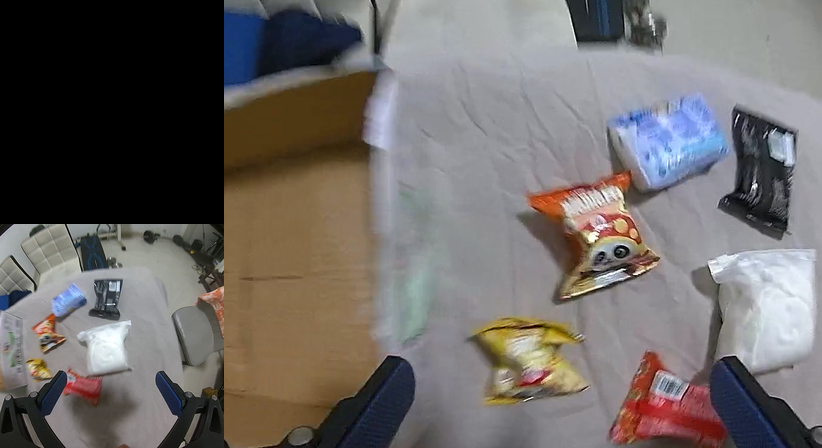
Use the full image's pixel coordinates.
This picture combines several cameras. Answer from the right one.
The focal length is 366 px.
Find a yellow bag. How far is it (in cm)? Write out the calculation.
Pixel: (529, 367)
Edge pixels: (523, 317), (536, 398)
Apparent span = √((536 − 523)² + (398 − 317)²) = 82 px
Physical span ≈ 6.8 cm
Depth = focal length × physical span / apparent span = 366 × 6.8 / 82 = 30.4 cm
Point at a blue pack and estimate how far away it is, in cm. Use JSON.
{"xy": [668, 141], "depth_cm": 32.0}
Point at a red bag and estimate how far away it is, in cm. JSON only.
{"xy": [668, 408], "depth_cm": 29.3}
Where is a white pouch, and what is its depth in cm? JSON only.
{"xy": [767, 310], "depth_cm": 28.7}
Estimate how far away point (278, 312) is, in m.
0.270
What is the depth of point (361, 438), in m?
0.076
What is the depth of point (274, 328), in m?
0.267
